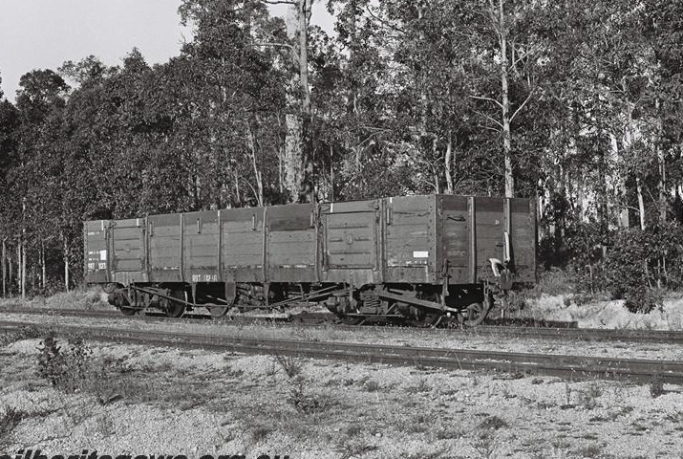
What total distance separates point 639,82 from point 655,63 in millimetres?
701

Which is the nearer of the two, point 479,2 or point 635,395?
point 635,395

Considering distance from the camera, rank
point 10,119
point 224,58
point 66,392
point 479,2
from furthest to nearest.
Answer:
point 10,119 > point 224,58 > point 479,2 > point 66,392

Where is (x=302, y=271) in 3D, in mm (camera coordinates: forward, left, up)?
(18127, 877, -931)

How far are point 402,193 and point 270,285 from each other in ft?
33.2

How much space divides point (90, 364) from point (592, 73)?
56.3ft

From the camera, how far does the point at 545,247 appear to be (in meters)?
31.2

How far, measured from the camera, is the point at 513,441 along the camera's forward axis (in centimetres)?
686

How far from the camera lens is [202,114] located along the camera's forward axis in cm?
3596

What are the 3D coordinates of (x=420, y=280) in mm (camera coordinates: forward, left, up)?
(16193, -1592, -1026)

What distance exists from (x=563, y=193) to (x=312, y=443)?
78.9ft

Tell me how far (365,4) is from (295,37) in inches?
131

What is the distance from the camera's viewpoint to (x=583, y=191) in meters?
26.1

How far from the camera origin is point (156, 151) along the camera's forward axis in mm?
33670

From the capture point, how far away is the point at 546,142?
2650 cm

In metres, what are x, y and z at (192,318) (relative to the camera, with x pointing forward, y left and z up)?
(20.69, 3.80, -2.28)

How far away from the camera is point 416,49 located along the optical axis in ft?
89.9

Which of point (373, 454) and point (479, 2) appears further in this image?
point (479, 2)

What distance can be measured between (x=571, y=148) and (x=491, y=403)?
61.3 ft

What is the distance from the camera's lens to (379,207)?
16692 mm

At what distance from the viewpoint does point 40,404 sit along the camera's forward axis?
32.1ft

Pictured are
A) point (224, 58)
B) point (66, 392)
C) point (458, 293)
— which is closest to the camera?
point (66, 392)

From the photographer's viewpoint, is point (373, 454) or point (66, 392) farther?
point (66, 392)
